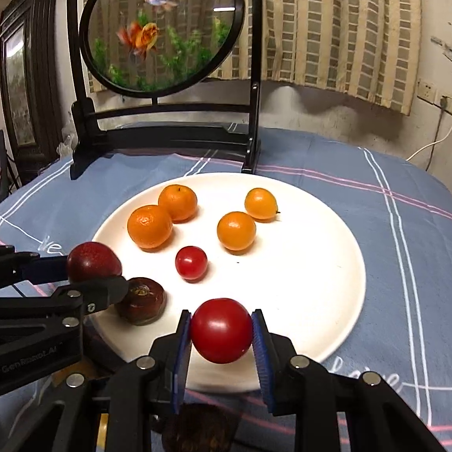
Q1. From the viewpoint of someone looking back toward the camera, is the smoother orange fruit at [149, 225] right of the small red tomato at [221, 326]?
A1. yes

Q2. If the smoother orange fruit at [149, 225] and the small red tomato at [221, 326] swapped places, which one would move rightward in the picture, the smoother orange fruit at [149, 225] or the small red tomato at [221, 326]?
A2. the smoother orange fruit

